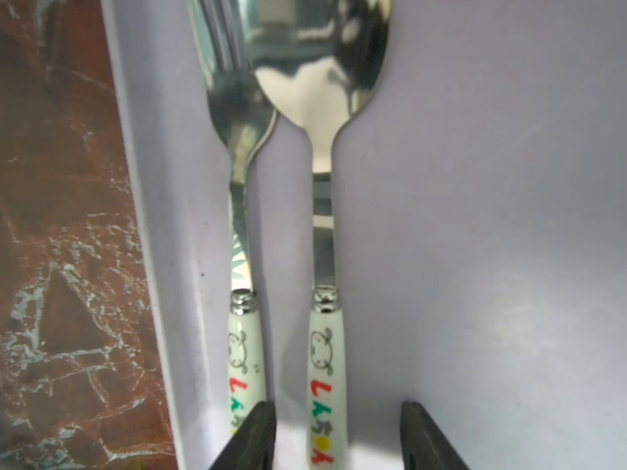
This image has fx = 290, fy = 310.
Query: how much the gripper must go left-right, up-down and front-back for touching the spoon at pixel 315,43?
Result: 0.6 centimeters to the left, 10.0 centimeters up and 2.7 centimeters forward.
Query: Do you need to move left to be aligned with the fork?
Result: yes
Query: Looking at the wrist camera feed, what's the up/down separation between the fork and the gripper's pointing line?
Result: 8.4 centimeters up in the tool frame.
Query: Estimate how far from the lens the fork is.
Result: Estimated at 8.4 centimeters.
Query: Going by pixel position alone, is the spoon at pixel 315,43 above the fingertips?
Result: Yes.
